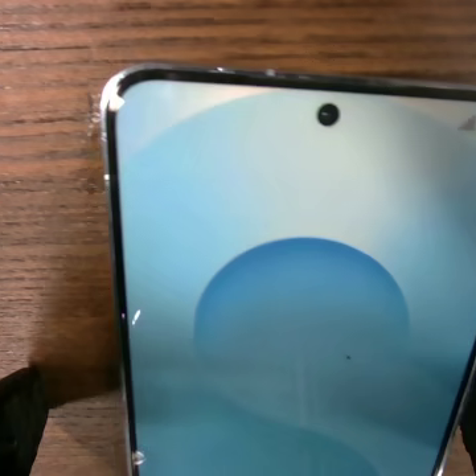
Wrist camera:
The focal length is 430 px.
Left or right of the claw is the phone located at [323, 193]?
right
